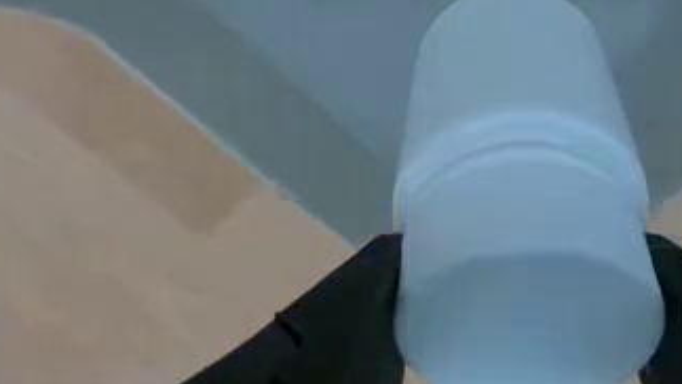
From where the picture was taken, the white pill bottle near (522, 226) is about 0.083 meters away.
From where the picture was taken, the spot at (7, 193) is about 0.284 meters away.
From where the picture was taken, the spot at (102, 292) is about 0.299 meters away.
